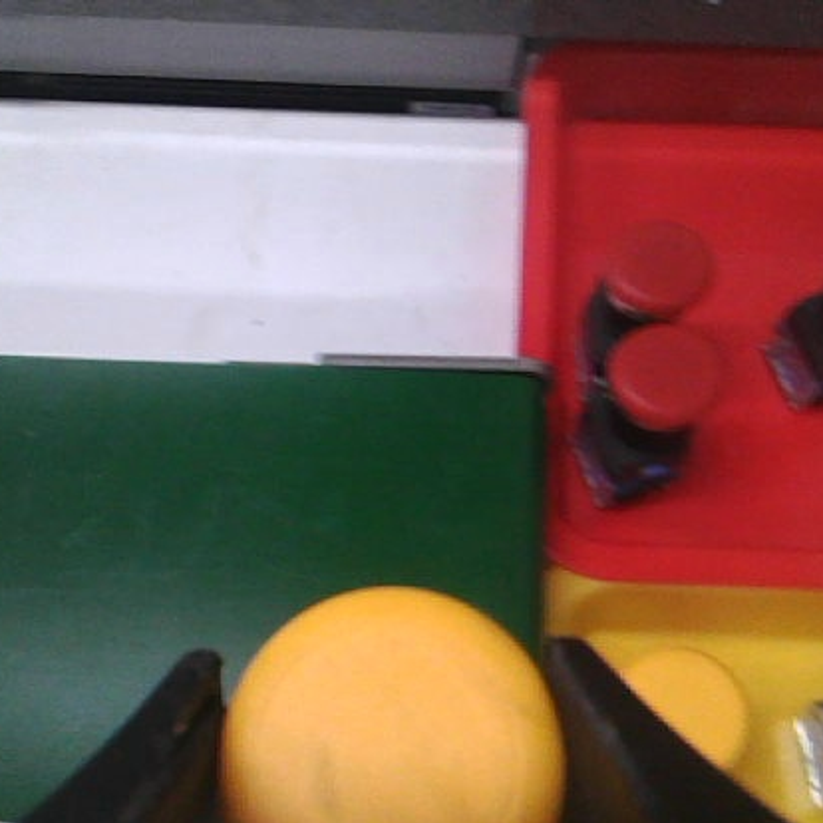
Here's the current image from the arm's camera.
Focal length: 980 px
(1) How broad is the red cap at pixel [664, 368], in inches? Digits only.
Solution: 1.3
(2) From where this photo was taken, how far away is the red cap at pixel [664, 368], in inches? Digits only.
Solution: 12.4
